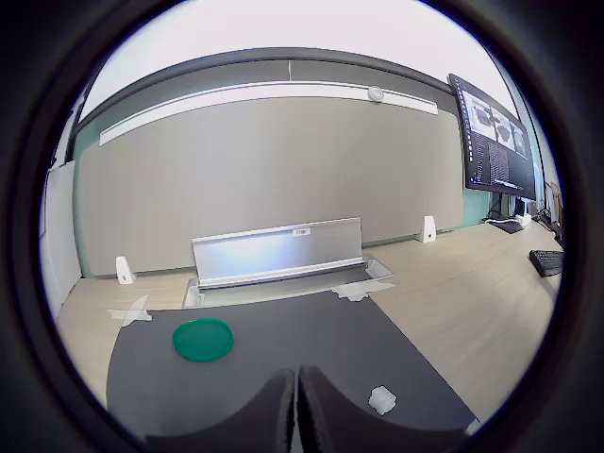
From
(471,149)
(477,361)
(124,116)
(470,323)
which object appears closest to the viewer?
(477,361)

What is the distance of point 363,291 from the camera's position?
1.293ft

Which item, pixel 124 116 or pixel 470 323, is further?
pixel 124 116

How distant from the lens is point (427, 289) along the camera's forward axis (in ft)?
1.221

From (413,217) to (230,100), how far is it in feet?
1.449

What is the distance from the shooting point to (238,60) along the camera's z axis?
1.241ft

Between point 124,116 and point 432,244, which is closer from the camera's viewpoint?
point 124,116

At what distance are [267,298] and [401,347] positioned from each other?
227mm

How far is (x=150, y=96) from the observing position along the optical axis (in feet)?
1.173

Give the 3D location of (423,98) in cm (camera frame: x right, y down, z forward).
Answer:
(27.4, -31.3, 46.5)

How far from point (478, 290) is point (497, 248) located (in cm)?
24.5

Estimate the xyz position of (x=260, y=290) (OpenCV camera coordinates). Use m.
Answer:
(-0.074, 0.093, 0.436)

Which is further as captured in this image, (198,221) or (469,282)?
(198,221)

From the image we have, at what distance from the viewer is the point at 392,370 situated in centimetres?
22.2

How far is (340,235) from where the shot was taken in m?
0.494

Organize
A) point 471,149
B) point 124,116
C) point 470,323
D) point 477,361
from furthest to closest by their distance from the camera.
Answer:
point 471,149 → point 124,116 → point 470,323 → point 477,361

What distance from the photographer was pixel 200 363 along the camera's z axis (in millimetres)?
240

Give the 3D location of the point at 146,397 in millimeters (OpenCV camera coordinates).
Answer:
(-171, 178, 154)

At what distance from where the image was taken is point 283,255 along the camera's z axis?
0.473 metres

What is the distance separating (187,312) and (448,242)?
56.3 centimetres

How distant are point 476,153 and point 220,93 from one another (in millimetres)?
597

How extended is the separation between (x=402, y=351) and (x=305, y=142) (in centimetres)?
36.4

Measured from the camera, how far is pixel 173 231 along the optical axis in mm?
434
